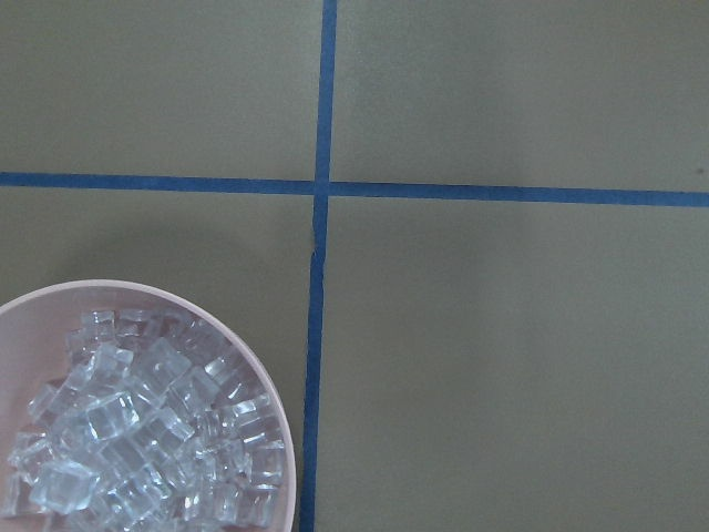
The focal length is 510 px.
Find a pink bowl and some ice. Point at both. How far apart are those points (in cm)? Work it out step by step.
Pink bowl: at (36, 321), depth ≈ 28.6 cm
Ice: at (62, 490), depth ≈ 29.6 cm
Offset in the image plane ≈ 9.9 cm
Depth offset = 29.6 − 28.6 = 1.0 cm
Distance = √(offset in the image plane² + depth offset²) = √(9.9² + 1.0²) = 10.0 cm
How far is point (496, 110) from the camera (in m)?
0.359
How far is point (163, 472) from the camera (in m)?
0.291
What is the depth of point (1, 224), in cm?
36.2
